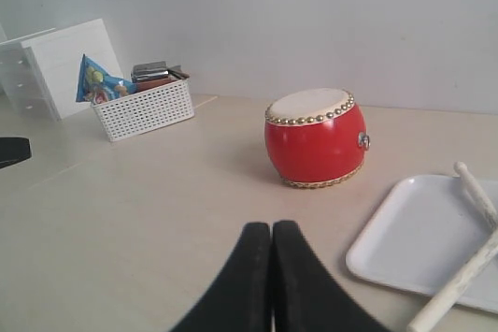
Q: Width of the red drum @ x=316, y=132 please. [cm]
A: 13.3 centimetres
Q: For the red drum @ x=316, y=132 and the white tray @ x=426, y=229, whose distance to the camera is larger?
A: The red drum
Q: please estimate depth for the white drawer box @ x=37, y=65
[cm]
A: 129.0 centimetres
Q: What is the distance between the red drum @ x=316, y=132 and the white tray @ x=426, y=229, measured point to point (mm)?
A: 171 millimetres
